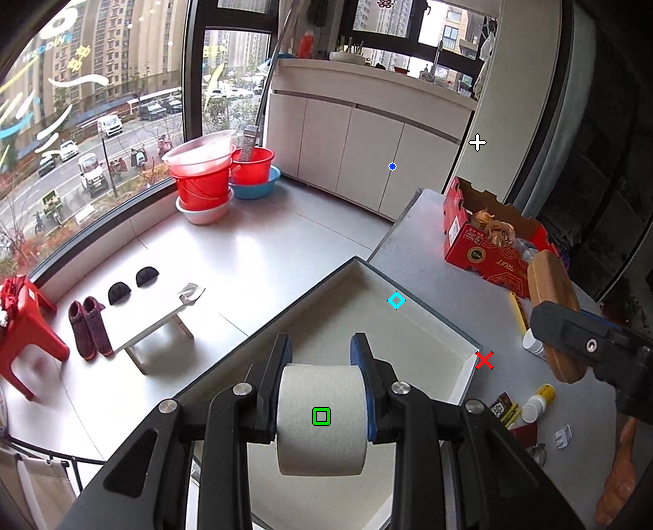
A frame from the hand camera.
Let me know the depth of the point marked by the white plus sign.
In camera coordinates, the point marked by the white plus sign has a depth of 76.0 centimetres.

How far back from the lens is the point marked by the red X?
Measured from the camera, the point marked by the red X is 28.1 centimetres away.

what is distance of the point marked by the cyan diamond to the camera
Along the camera's viewing axis, the point marked by the cyan diamond is 31.1 centimetres out.

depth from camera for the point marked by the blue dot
From where the picture was taken, the point marked by the blue dot is about 116.2 centimetres away.

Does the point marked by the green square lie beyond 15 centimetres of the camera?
nope

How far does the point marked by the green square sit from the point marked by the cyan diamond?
The direct distance between the point marked by the cyan diamond and the point marked by the green square works out to 25.8 centimetres.

